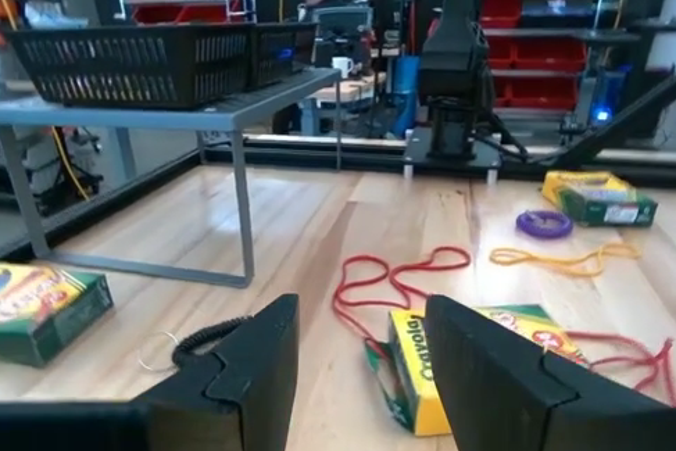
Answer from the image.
Taking the box at 10,317 as the reference point, is the basket at 121,67 to the right or to the left in the picture?
right
To get to the box at 10,317, does the basket at 121,67 need to travel up or down in the frame?
down
If the gripper travels 20 cm the way it's pointing, do its fingertips pass the point level with the box at 10,317? Answer yes or no.
Yes
